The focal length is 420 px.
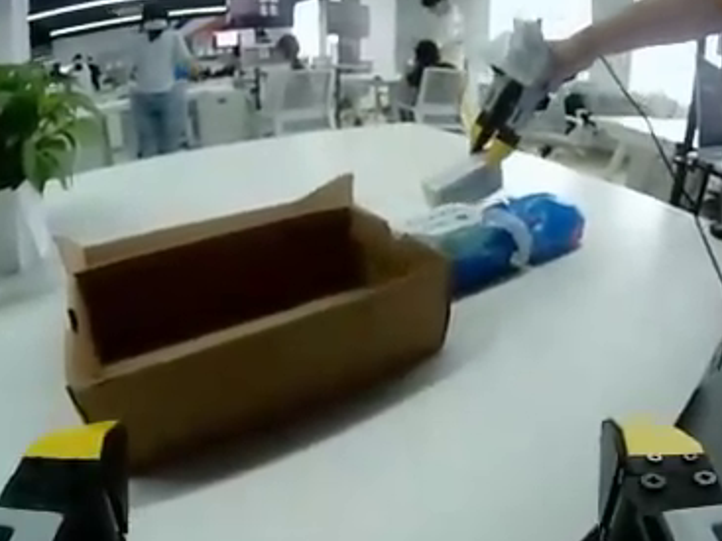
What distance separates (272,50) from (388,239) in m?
3.31

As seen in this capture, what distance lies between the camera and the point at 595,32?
39.1 cm

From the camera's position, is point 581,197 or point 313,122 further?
point 313,122

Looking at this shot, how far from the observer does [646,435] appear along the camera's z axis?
3.41 inches

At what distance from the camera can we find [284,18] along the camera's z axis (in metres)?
3.15

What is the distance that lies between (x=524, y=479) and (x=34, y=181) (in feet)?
1.89

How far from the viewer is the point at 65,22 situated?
4.52 m

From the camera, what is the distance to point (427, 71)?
302.1 centimetres

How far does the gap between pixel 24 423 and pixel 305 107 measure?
3041 millimetres

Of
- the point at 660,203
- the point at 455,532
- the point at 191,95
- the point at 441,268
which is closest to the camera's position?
the point at 455,532

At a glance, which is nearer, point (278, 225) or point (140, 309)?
point (140, 309)

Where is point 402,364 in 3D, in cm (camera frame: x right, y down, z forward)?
(3.5, 7.9, 34.4)

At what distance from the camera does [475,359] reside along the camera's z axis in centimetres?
35.5

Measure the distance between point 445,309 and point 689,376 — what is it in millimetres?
265

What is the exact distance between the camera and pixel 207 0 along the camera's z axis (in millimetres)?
5306

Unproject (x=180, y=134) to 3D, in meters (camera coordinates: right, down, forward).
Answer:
(-1.308, -0.967, 2.698)

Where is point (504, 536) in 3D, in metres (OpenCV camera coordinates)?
(0.088, 0.164, 0.208)

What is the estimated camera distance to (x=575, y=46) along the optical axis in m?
0.41

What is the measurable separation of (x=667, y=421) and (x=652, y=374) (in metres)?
0.06

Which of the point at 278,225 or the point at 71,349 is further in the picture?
the point at 278,225

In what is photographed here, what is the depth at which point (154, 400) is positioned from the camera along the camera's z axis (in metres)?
0.22

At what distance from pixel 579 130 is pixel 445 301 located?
3.99 meters

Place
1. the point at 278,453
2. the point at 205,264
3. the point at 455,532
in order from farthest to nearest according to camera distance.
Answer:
the point at 205,264 → the point at 278,453 → the point at 455,532
